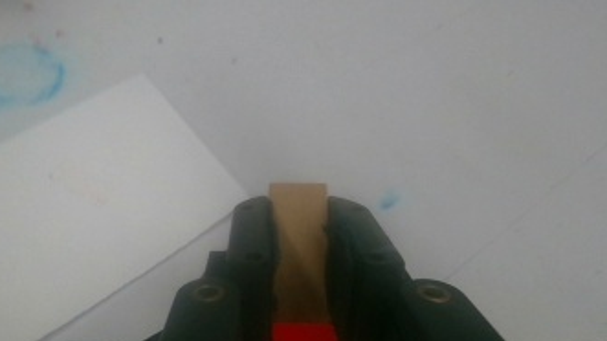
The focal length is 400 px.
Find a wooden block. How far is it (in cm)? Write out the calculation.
Location: (299, 198)
Edge pixels: (298, 183), (300, 321)
Apparent size = √((300 - 298)² + (321 - 183)²) = 138 px
Actual size ≈ 3.3 cm
Depth = focal length × actual size / apparent size = 400 × 3.3 / 138 = 9.6 cm
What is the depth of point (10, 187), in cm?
18.7
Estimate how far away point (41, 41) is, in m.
0.225
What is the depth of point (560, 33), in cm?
26.4
